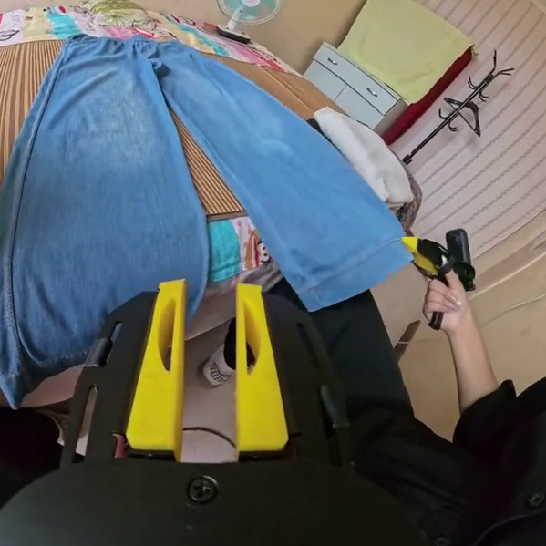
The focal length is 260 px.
<question>Where in the image do you see the white cloth, and how far from the camera (in millimeters)? Write "None" for anything that's not in the picture.</question>
<answer>[365, 153], 761 mm</answer>
<question>Tell me the distance from the viewpoint to the jeans at [137, 171]. Measure in millimeters. Roughly is fine. Write "None" for anything that's not in the picture.</question>
<answer>327</answer>
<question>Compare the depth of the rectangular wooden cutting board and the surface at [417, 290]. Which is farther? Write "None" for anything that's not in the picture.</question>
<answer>None</answer>
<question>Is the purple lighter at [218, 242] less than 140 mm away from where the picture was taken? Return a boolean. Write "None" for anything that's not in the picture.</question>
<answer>None</answer>
